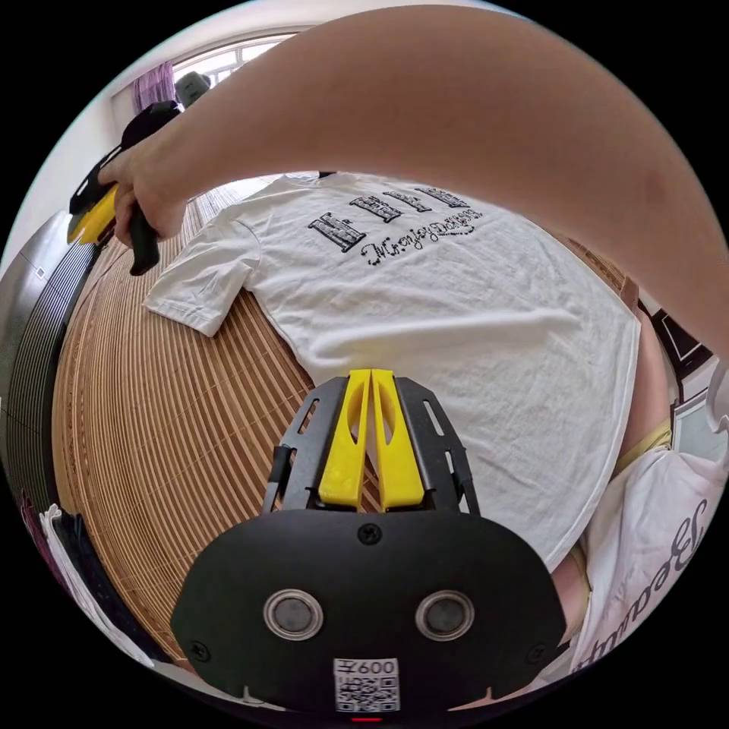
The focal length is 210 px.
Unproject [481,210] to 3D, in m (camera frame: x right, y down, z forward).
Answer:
(0.368, -0.519, 0.522)

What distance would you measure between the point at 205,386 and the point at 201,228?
0.638 metres

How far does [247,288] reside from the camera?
37.6cm

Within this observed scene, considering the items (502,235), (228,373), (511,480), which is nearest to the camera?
(511,480)

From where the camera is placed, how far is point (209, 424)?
268 millimetres

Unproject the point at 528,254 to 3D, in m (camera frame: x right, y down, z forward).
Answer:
(0.435, -0.316, 0.436)

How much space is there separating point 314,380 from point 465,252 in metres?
0.427

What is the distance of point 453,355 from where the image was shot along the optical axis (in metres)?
0.311

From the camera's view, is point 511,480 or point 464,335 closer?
point 511,480

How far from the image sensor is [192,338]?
331 mm

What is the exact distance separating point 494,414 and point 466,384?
61 millimetres

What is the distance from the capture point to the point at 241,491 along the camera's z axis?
0.233 m

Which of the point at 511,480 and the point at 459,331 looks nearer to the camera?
the point at 511,480

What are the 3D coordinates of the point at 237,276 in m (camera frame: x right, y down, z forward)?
(-0.285, -0.204, 0.388)

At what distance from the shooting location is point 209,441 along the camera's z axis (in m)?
0.258

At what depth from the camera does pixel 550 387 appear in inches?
11.44

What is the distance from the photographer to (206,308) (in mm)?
356

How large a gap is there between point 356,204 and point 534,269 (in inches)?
20.24

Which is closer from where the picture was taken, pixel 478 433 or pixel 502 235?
pixel 478 433

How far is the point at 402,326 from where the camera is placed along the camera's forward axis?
0.332 m

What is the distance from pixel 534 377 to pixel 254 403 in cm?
45.0

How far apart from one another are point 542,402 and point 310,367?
1.231ft

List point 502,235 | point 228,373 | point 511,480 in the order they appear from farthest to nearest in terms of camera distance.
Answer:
point 502,235 > point 228,373 > point 511,480
